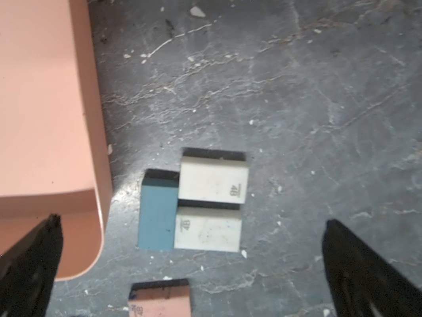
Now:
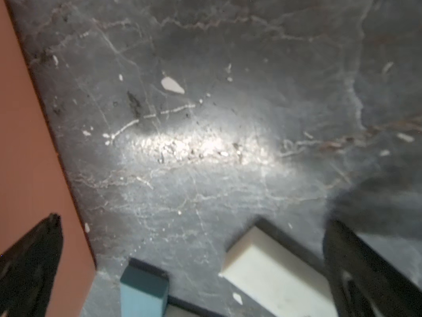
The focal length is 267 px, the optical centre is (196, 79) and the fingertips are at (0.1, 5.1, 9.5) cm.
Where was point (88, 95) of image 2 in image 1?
[134, 24]
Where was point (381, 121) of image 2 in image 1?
[307, 23]
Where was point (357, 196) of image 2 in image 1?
[299, 71]
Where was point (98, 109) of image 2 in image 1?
[140, 34]
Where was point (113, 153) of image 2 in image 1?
[147, 69]
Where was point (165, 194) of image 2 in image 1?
[184, 97]
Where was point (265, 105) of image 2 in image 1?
[251, 20]
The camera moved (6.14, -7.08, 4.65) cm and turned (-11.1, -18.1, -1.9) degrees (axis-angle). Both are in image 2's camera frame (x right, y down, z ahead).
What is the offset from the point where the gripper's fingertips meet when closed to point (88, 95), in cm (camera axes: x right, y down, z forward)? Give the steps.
Same point in image 1: (134, 24)
Lens distortion: small
With the camera's turn undone = (134, 24) rotated by (11.1, 18.1, 1.9) degrees = (221, -32)
Shift in x = 221 − 88 = 133 px
Pixels from centre = 221 − 196 = 25 px
Depth = (focal length × move right − pixels from centre × move ahead) ÷ shift = (267 × 6.14 − 25 × 4.65) ÷ 133 = (1639.38 − 116.25) ÷ 133 = 1523.13 ÷ 133 = 11.5 cm
Right of the camera = (x − centre x) × depth ÷ focal length = (88 − 196) × 11.5 ÷ 267 = -4.7 cm
Down from the camera = (y − centre y) × depth ÷ focal length = (95 − 79) × 11.5 ÷ 267 = 0.7 cm
From the fingertips = (right, down, depth) − fingertips = (-4.7, 0.7, 11.5) − (0.1, 5.1, 9.5) = (-4.8, -4.4, 2.0) cm
Between the fingers? no
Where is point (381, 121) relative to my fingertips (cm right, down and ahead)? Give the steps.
Same point in image 1: (307, 23)
Lens distortion: small
With the camera's turn undone = (307, 23) rotated by (11.1, 18.1, 1.9) degrees = (443, -48)
Shift in y = -48 − 121 = -169 px
Pixels from centre = -48 − 79 = -127 px
Depth = (focal length × move down − pixels from centre × move ahead) ÷ shift = (267 × (-7.08) − (-127) × 4.65) ÷ (-169) = (-1890.36 − (-590.55)) ÷ (-169) = -1299.81 ÷ (-169) = 7.7 cm
Right of the camera = (x − centre x) × depth ÷ focal length = (381 − 196) × 7.7 ÷ 267 = 5.3 cm
Down from the camera = (y − centre y) × depth ÷ focal length = (121 − 79) × 7.7 ÷ 267 = 1.2 cm
From the fingertips = (right, down, depth) − fingertips = (5.3, 1.2, 7.7) − (0.1, 5.1, 9.5) = (5.2, -3.9, -1.8) cm
Between the fingers? no
